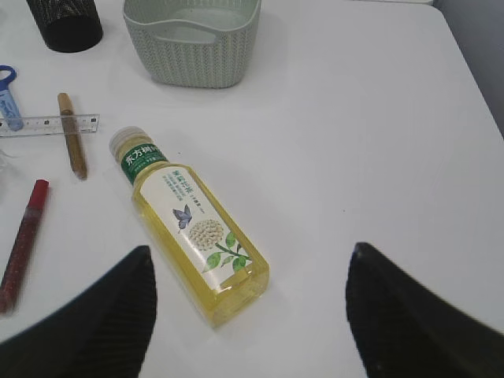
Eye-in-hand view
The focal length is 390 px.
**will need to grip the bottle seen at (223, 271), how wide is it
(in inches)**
2.3 inches.

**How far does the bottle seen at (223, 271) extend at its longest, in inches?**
8.1 inches.

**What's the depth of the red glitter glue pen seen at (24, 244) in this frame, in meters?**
0.350 meters.

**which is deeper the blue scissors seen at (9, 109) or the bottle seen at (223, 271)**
The blue scissors.

